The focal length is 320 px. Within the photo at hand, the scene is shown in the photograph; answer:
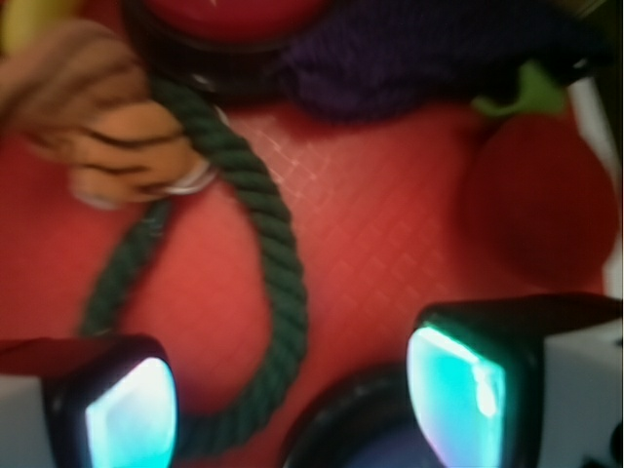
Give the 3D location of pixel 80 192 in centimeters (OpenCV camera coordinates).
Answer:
(-5.4, -1.2, 7.8)

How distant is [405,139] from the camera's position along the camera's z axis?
119mm

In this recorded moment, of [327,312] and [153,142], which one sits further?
[327,312]

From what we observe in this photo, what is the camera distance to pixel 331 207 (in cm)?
11.4

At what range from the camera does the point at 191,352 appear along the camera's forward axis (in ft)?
0.345

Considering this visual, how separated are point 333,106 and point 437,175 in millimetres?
48

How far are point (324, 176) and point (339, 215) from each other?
1.5cm

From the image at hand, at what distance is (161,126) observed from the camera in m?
0.088

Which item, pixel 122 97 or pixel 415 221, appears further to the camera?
pixel 415 221

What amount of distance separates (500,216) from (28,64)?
135 mm

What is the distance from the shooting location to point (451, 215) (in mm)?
118

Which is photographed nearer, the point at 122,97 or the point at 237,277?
the point at 122,97

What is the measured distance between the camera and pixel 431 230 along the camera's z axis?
0.117 m

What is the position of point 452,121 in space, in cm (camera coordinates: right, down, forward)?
(6.1, -4.5, 12.2)

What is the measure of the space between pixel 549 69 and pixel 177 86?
132mm

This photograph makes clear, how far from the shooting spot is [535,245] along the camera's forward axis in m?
0.092

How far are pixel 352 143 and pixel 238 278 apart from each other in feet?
0.207

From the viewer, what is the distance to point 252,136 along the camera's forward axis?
0.113 m

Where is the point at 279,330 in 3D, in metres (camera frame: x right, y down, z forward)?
(-0.005, 0.028, 0.098)

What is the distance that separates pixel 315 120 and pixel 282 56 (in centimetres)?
2.8

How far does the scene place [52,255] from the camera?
10.3 centimetres
